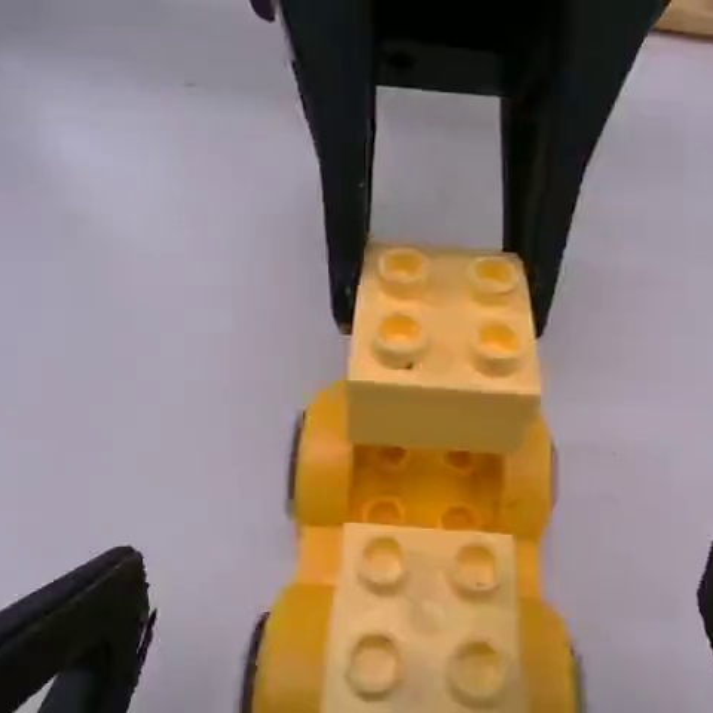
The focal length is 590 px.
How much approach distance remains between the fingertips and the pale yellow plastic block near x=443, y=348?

2.2 cm.

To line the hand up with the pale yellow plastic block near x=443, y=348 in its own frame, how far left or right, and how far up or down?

0.3 cm right, 3.1 cm up.

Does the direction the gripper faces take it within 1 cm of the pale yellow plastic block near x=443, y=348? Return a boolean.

False

